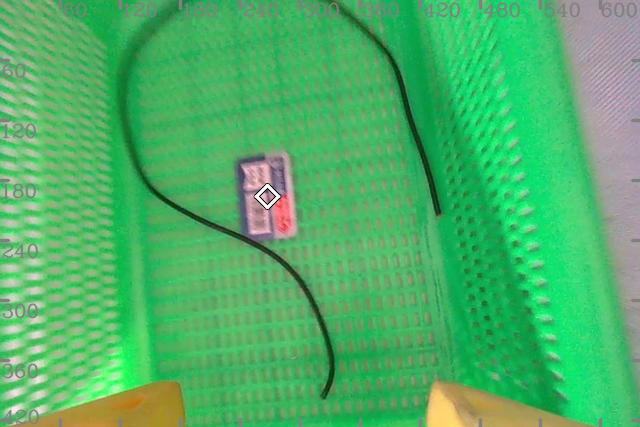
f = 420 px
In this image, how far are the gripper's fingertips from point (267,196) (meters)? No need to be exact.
About 0.18 metres.
